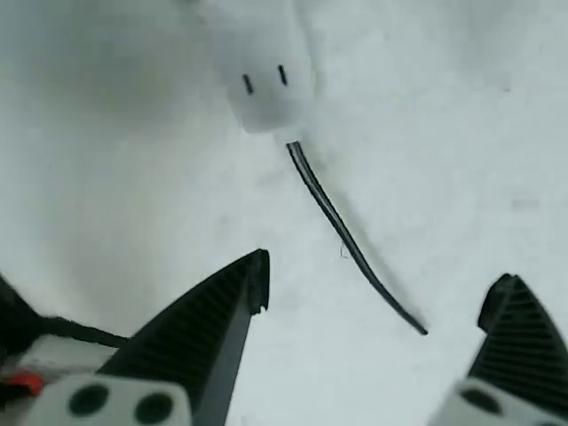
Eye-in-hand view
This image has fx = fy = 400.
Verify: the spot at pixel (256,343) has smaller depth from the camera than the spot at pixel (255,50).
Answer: no
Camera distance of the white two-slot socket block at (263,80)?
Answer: 0.147 m
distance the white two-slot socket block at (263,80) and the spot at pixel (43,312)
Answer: 0.189 m
